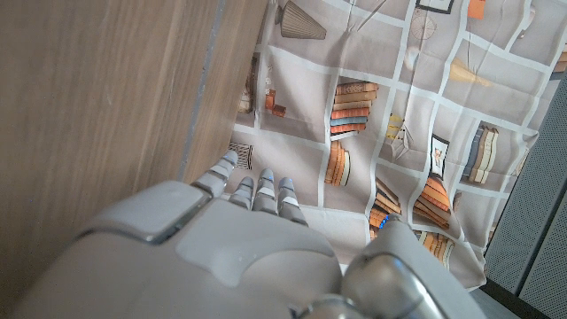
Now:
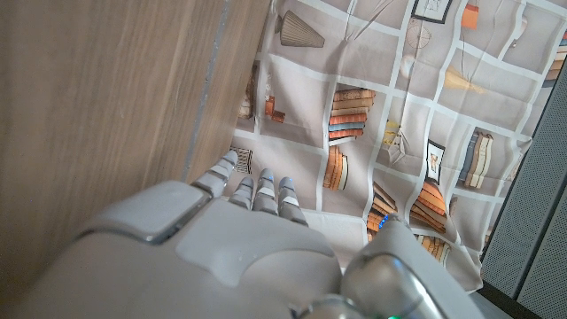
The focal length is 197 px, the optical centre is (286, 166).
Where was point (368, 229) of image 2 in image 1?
[371, 226]
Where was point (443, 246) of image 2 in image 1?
[446, 243]
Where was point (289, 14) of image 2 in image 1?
[289, 4]
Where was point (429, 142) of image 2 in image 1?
[433, 136]
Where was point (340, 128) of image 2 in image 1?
[342, 122]
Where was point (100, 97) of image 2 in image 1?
[83, 78]
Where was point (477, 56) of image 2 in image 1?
[483, 47]
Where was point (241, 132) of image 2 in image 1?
[241, 127]
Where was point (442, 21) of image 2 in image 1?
[448, 11]
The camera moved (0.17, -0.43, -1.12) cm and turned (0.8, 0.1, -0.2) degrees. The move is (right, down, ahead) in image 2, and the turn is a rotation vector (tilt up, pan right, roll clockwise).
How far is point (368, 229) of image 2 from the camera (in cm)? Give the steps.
In image 1: (371, 226)
Lens distortion: small
With the camera's turn undone = (371, 226) rotated by (-0.8, -0.1, 0.2) degrees = (371, 229)
Disparity in x = 371 − 368 = 3 px, too small to triangulate
Estimated depth ≈ 61.0 cm
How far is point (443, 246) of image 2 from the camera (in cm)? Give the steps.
In image 1: (446, 243)
Lens distortion: small, but non-square pixels can throw off triangulation
Estimated depth ≈ 63.2 cm
